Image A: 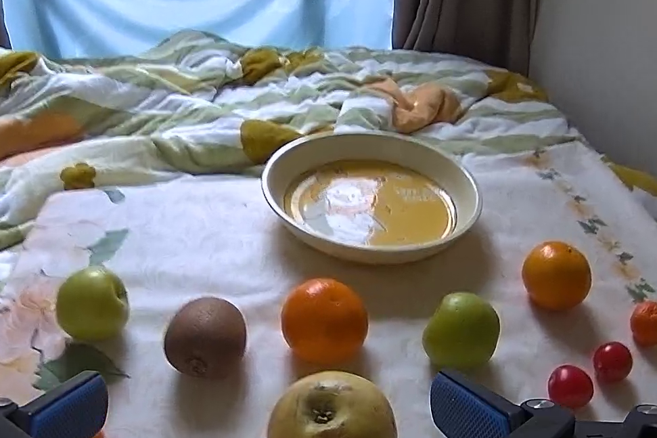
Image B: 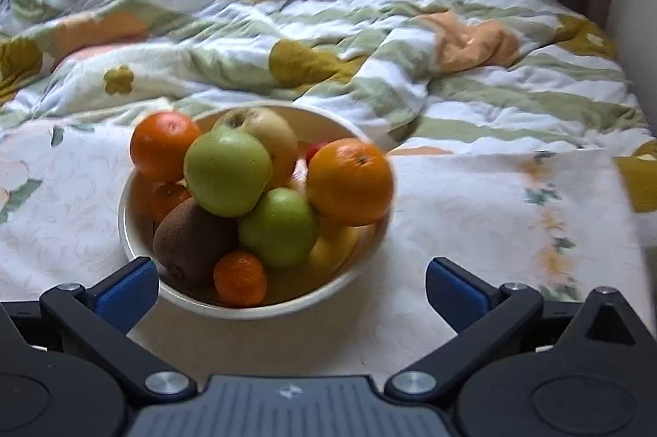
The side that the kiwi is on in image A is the left.
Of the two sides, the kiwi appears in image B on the left.
